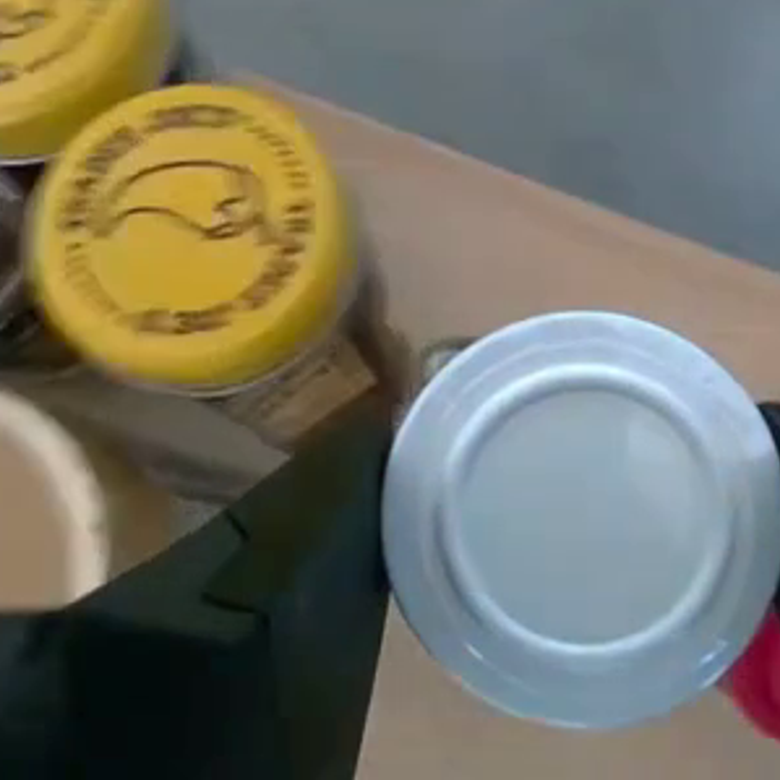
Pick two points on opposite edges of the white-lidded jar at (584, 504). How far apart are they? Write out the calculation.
True size ≈ 4.6 cm
Opposite edges: (584, 311), (584, 726)
Size in the image = 726 − 311 = 415 px
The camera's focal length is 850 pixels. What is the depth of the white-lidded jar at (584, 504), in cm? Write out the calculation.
Distance from the camera = focal length × true size / size in the image = 850 × 4.6 / 415 = 9.4 cm
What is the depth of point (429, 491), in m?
0.094
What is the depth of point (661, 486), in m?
0.094
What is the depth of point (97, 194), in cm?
13.0
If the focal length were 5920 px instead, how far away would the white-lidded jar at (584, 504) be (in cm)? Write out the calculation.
Distance from the camera = focal length × true size / size in the image = 5920 × 4.6 / 415 = 65.6 cm
